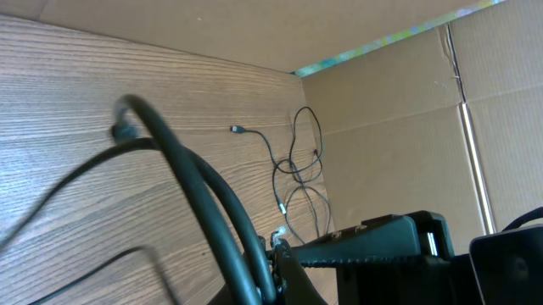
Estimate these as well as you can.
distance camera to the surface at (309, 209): 85.8 cm
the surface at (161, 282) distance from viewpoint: 44.7 cm
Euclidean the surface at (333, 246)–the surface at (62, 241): 38.2 cm
